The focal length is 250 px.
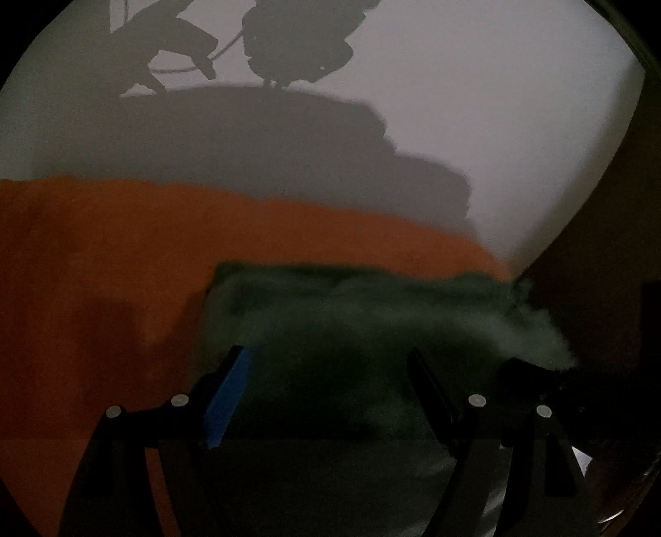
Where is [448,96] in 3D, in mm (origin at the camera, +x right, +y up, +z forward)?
(227, 347, 348)

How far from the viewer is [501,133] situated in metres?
0.394

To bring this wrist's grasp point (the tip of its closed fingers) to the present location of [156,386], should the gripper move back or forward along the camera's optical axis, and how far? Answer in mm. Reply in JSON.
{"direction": "forward", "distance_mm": 47}

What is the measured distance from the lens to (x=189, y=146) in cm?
39.6

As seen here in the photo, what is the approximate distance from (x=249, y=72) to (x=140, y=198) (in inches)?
10.68

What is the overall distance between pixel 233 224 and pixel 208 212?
0.041m

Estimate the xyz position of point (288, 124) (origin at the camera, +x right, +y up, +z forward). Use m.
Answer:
(-0.070, 0.282, 0.397)

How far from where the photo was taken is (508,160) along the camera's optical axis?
0.445m

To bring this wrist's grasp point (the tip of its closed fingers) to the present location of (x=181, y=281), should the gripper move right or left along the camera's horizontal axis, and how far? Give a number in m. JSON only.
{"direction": "left", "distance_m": 0.158}

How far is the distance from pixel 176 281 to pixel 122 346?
0.309 ft

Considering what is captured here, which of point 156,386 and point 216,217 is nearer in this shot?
point 156,386

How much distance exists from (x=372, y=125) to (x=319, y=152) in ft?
0.376

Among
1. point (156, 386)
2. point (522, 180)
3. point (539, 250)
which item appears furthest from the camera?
point (539, 250)

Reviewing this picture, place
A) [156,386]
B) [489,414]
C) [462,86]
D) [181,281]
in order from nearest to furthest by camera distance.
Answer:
[489,414], [156,386], [181,281], [462,86]

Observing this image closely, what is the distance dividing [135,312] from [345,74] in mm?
458

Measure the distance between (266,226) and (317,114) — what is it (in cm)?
23.7

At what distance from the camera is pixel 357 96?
0.359m

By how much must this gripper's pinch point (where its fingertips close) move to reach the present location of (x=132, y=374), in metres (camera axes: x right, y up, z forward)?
(-0.182, -0.053, 0.043)

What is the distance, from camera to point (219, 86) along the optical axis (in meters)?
0.315

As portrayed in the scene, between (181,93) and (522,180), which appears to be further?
(522,180)

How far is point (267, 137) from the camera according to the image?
1.350ft

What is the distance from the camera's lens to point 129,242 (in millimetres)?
244

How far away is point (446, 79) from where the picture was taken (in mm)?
317

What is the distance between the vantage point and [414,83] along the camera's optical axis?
33.3 centimetres

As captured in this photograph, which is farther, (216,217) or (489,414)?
(216,217)

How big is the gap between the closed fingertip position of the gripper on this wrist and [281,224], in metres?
0.259

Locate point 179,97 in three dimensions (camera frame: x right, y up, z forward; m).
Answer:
(-0.267, 0.328, 0.310)
